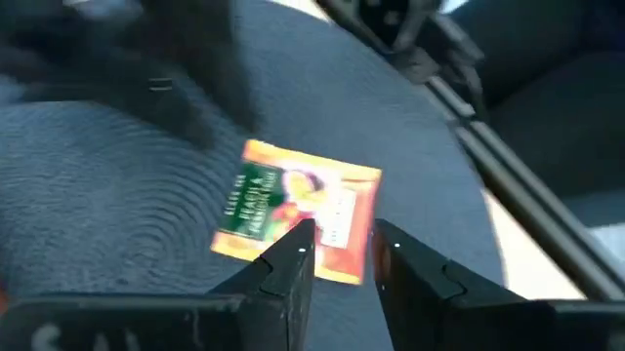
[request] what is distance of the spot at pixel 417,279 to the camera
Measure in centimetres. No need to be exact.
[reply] Looks like 7 cm.
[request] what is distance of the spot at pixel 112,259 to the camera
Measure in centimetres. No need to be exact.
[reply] Looks like 16 cm.
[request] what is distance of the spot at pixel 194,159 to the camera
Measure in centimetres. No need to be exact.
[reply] Looks like 18 cm.
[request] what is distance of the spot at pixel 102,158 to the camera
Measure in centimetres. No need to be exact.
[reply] Looks like 18 cm.
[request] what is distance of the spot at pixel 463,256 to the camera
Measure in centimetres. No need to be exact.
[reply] Looks like 17 cm.
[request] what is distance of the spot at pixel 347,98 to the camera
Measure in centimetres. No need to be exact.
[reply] Looks like 20 cm.
